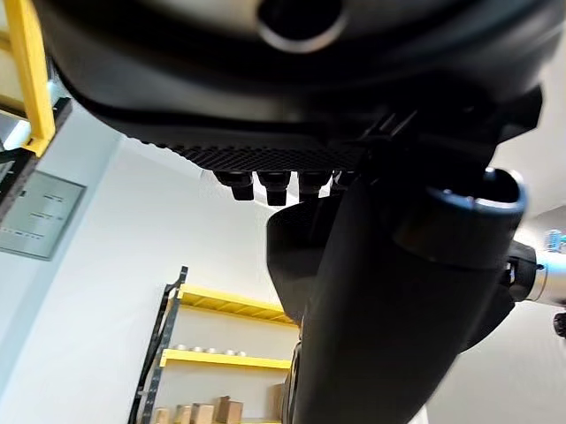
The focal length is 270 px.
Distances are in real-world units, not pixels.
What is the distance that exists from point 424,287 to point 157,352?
1.465 m

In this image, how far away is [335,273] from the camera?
7.8 centimetres

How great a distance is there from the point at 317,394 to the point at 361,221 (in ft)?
0.204

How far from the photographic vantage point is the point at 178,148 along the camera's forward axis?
0.073 metres

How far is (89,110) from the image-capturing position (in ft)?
0.203

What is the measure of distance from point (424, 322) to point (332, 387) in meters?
0.038

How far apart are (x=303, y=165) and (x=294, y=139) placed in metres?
0.016

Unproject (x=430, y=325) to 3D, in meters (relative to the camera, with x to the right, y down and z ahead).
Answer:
(0.036, 0.028, 0.071)

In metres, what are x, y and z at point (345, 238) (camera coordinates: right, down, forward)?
(0.014, 0.005, 0.074)

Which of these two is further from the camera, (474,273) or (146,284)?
(146,284)

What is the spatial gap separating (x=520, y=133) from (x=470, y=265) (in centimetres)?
3.2

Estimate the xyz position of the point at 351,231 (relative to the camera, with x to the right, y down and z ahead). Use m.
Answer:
(0.015, 0.003, 0.072)

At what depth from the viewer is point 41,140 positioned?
1.896 ft

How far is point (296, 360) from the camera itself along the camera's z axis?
112 millimetres

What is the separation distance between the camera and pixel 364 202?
68 mm

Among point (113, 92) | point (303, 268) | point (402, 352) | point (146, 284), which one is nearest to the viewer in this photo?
point (113, 92)

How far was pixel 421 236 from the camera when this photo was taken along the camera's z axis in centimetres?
6.1

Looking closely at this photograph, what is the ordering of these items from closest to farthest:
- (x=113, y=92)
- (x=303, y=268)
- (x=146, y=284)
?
(x=113, y=92)
(x=303, y=268)
(x=146, y=284)

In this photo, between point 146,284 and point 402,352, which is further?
point 146,284

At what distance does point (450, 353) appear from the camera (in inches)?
3.02

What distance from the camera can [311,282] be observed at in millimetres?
141

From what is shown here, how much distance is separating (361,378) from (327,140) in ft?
0.236
